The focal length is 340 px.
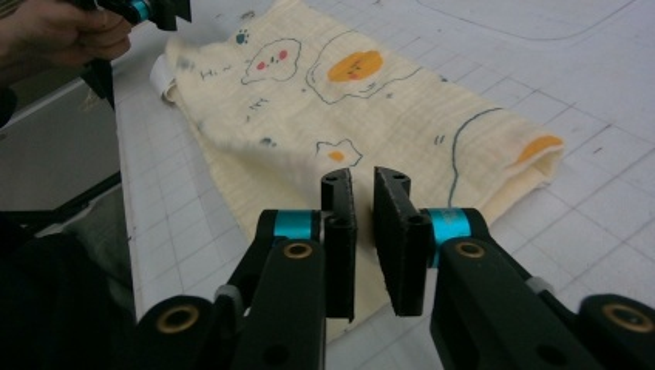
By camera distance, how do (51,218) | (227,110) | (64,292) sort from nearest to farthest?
(227,110) → (64,292) → (51,218)

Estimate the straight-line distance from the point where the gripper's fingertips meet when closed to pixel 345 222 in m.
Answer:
0.03

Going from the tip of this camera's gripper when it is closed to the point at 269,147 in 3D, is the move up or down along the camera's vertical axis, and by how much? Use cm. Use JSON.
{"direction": "up", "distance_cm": 2.8}

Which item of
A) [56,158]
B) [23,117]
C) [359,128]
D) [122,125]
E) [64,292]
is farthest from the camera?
[23,117]

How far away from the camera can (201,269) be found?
0.17 m

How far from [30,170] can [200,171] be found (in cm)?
204.7

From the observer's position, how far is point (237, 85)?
263 mm

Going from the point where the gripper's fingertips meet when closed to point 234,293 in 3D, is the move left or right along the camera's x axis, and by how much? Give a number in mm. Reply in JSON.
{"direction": "left", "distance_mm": 26}

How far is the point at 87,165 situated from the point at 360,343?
1.79m

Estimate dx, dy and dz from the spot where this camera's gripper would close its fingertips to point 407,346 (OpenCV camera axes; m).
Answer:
(0.021, 0.053, 0.011)

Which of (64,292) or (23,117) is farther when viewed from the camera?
(23,117)

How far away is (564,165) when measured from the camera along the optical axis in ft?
0.48

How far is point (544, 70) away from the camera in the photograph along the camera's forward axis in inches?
7.34

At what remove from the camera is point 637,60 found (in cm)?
17.0

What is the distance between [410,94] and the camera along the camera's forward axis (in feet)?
0.61

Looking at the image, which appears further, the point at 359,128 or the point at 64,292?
the point at 64,292

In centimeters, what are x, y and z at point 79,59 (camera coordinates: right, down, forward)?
(-25.5, -13.0, 34.4)

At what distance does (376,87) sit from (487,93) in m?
0.06

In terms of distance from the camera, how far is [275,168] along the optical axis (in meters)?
0.19

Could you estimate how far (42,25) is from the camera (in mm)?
296

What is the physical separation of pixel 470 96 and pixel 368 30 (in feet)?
0.46

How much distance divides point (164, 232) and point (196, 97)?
4.46 inches

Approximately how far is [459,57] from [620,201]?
0.13m

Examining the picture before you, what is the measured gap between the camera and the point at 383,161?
17.1cm

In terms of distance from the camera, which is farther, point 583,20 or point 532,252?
point 583,20

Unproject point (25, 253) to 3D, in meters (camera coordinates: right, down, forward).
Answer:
(-0.286, 0.066, 0.316)

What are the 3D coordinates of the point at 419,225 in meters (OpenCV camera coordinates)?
(0.021, 0.009, 0.076)
